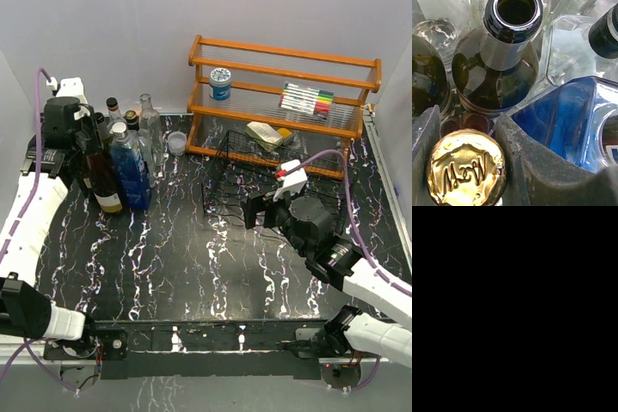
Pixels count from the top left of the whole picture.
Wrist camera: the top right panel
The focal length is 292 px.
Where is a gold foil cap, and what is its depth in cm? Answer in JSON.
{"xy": [466, 170], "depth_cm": 10.0}
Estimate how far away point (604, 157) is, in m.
0.130
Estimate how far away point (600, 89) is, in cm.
14.4
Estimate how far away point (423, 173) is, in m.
0.103
